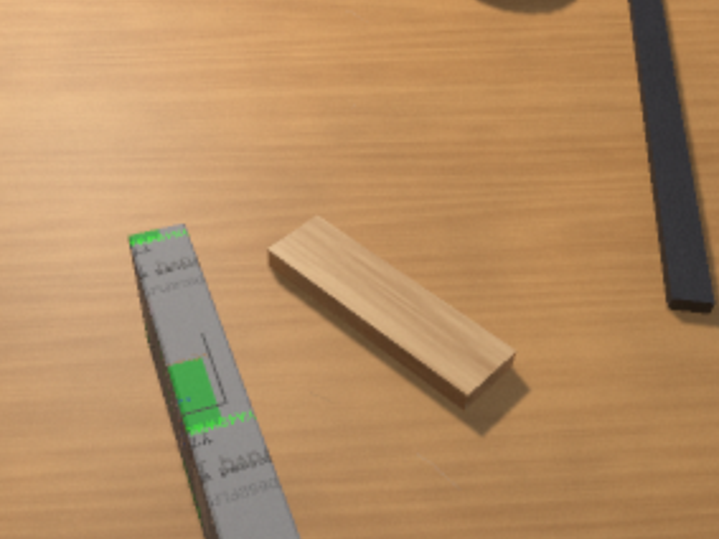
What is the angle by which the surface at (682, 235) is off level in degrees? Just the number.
0
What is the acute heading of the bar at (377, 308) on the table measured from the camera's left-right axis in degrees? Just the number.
43
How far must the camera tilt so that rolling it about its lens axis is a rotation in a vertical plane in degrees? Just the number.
46
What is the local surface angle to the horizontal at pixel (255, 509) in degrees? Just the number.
0
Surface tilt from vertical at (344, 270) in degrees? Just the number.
90
